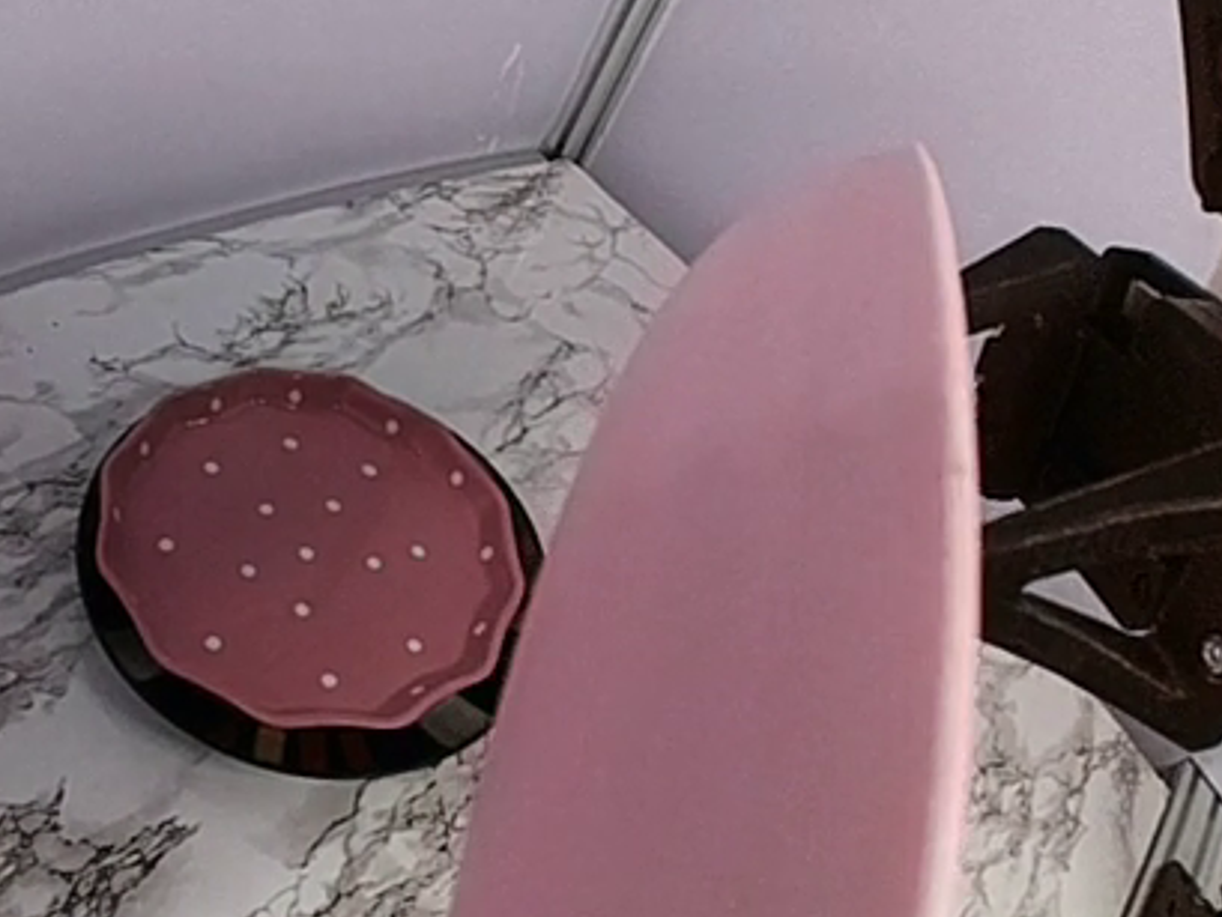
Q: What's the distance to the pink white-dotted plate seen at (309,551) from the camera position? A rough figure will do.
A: 0.45 metres.
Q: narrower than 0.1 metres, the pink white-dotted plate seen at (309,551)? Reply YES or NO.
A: NO.
